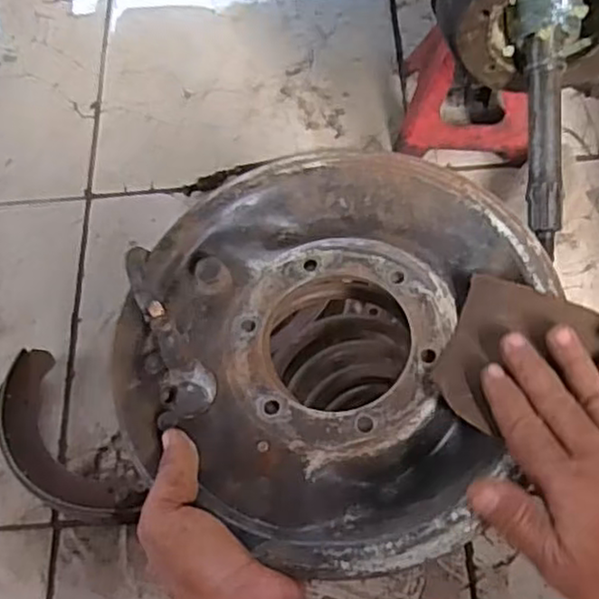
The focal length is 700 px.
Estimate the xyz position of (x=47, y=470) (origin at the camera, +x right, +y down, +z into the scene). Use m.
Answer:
(-0.255, 0.174, 0.714)

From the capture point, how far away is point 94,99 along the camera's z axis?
964 millimetres

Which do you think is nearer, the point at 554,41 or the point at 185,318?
the point at 185,318

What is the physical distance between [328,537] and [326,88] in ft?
2.293

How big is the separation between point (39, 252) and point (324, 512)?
23.24 inches

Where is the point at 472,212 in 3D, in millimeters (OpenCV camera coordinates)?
(111, -55, 450)

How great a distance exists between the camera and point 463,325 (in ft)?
1.385

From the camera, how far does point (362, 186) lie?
0.483 meters

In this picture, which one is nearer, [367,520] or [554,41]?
[367,520]

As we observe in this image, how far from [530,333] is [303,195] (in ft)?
0.585

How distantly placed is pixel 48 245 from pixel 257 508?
0.573 meters

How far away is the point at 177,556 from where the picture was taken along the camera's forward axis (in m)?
0.351

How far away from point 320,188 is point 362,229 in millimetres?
39

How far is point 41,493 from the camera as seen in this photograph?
707 mm

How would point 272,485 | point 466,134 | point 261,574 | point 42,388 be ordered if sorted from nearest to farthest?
1. point 261,574
2. point 272,485
3. point 42,388
4. point 466,134

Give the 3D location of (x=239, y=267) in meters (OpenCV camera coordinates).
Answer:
(-0.040, -0.021, 0.475)

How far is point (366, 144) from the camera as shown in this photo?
2.964 ft

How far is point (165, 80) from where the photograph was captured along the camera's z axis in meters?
0.974

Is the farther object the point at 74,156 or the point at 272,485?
the point at 74,156

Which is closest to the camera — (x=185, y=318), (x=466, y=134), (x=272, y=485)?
(x=272, y=485)

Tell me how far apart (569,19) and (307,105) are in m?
0.432

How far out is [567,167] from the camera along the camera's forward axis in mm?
802

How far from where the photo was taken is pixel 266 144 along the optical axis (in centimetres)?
91.1
